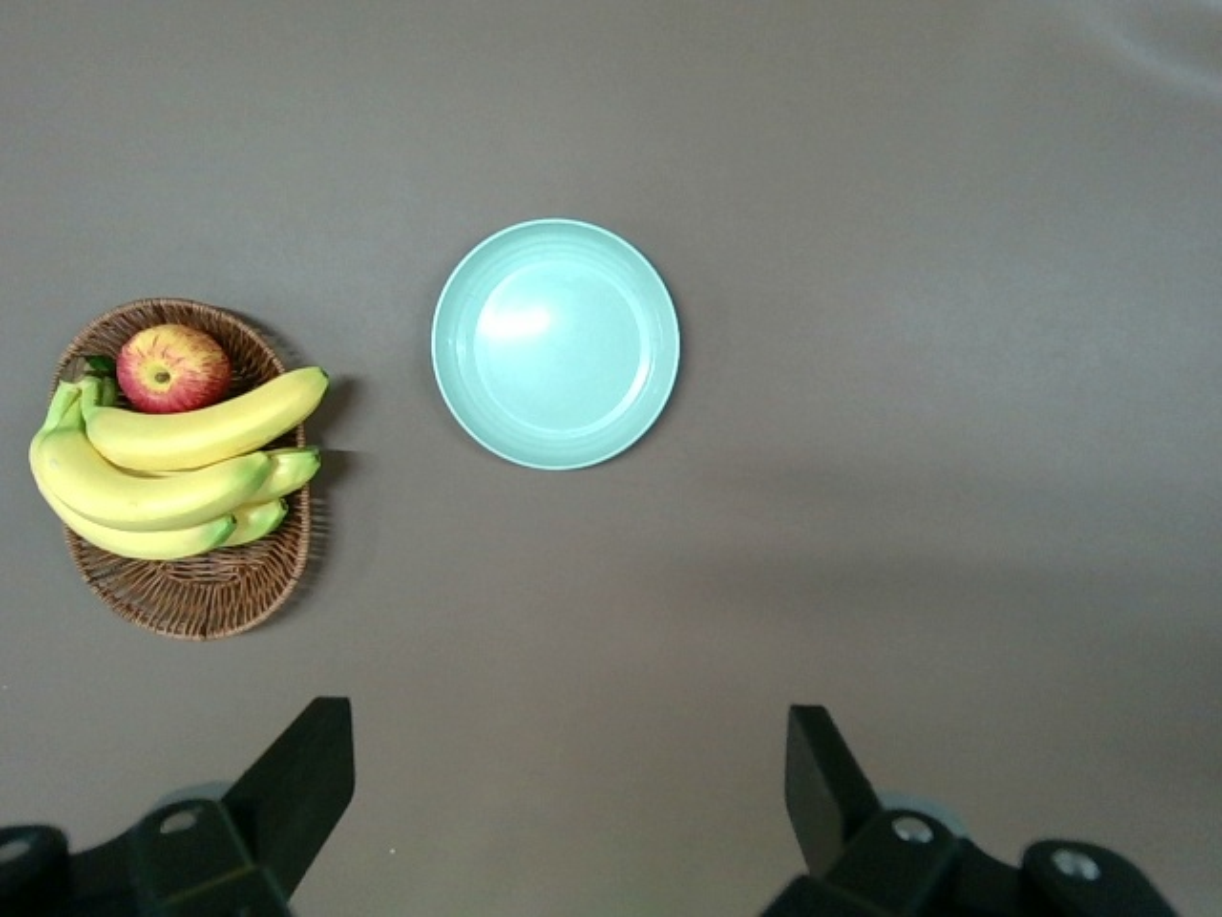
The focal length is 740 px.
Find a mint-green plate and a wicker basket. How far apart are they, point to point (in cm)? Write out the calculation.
Mint-green plate: pixel (554, 323), depth: about 60.9 cm
Wicker basket: pixel (226, 591), depth: about 63.1 cm
Offset in the image plane: about 36.2 cm
Depth offset = 63.1 - 60.9 = 2.2 cm
Distance = sqrt(offset in the image plane^2 + depth offset^2) = sqrt(36.2^2 + 2.2^2) = 36.3 cm
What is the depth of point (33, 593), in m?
0.641
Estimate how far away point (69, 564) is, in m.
0.638
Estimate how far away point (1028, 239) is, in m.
0.605
